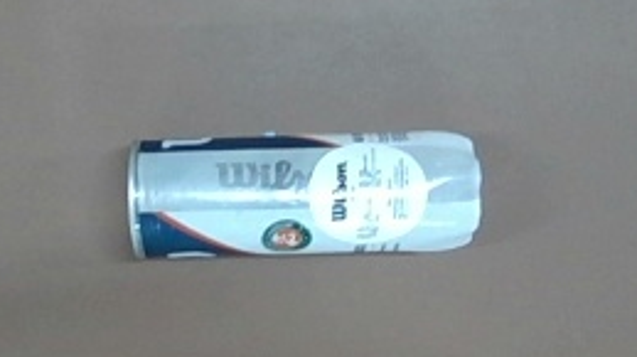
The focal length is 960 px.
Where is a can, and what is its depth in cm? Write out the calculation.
Pixel: (271, 193)
Edges: (128, 198), (477, 190)
Apparent span = sqrt((477 - 128)^2 + (198 - 190)^2) = 349 px
Physical span ≈ 20.8 cm
Distance from the camera = focal length * physical span / apparent span = 960 * 20.8 / 349 = 57.2 cm
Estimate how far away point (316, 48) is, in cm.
62.2
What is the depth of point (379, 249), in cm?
59.2
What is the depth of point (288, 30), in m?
0.62
